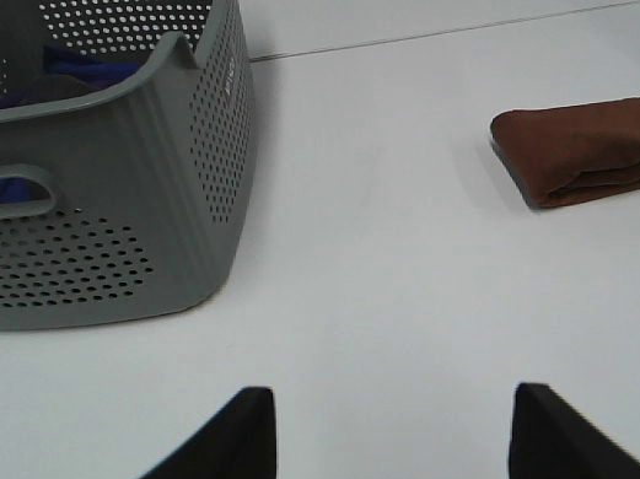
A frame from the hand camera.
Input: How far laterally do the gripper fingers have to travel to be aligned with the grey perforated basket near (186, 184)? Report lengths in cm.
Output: 12.6 centimeters to the left
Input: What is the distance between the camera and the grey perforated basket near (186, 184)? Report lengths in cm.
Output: 38.6 centimeters
